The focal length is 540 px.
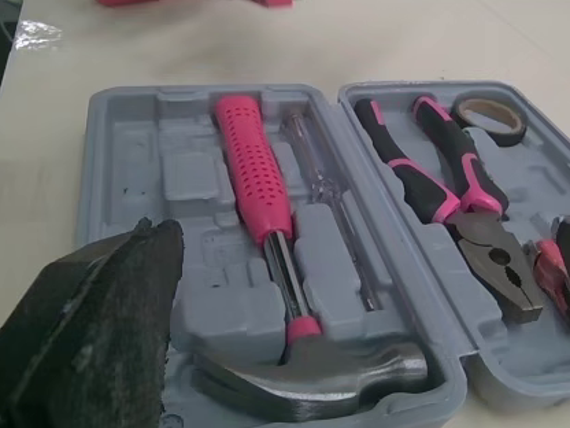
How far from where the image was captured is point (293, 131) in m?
0.280

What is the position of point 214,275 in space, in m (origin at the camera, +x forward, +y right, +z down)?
(0.209, -0.026, 0.023)

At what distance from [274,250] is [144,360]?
5.27 inches

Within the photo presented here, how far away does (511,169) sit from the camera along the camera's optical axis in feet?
0.894

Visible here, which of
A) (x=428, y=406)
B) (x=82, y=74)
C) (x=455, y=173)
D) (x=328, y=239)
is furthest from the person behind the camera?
(x=82, y=74)

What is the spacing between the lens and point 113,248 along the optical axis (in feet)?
0.262

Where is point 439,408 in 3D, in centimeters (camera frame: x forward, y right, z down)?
(16.6, 4.8, 6.0)

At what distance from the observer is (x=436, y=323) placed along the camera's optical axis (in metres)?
0.190

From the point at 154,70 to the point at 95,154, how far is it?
11.0 centimetres

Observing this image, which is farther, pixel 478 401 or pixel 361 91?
pixel 361 91

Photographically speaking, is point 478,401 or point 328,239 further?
point 328,239

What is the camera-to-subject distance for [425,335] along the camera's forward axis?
0.188 m

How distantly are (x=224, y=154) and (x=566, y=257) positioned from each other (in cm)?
19.2

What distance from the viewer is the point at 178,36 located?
1.197 ft

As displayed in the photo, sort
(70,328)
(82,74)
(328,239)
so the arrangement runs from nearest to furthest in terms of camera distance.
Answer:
(70,328) → (328,239) → (82,74)

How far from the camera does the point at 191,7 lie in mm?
403

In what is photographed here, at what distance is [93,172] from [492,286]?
0.550 ft

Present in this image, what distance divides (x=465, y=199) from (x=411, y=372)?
95 millimetres

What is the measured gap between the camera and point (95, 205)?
0.212m

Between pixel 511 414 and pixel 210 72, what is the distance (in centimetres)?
25.0

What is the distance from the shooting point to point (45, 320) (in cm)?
6.5

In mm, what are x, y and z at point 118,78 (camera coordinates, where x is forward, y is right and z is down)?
(319, -96, -79)

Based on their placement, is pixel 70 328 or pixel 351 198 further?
pixel 351 198
